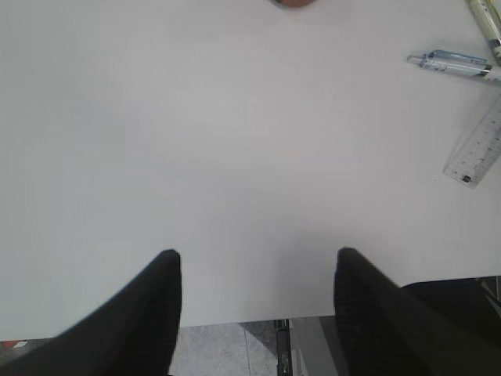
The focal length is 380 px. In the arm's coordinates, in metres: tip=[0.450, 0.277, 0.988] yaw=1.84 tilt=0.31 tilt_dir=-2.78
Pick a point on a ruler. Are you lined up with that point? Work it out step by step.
Ruler: at (470, 164)
Spot straight below the gripper: (262, 195)
Offset right in the picture ≈ 0.178 m
Offset up in the picture ≈ 0.029 m
Picture right, in the arm's axes = (cos(yaw), sin(yaw)) = (cos(1.84), sin(1.84)) = (-0.266, 0.964)
Picture up, in the arm's axes = (-sin(yaw), cos(yaw)) = (-0.964, -0.266)
Move = offset right * picture right + offset up * picture up = 0.178 * (-0.266, 0.964) + 0.029 * (-0.964, -0.266) = (-0.075, 0.164) m
New position = tip + move = (0.450, 0.277) + (-0.075, 0.164) = (0.375, 0.441) m
Distance to move = sqrt((-0.075)^2 + 0.164^2) = 0.180 m
Lined up (within 0.02 m)? 0.180 >= 0.02, so no
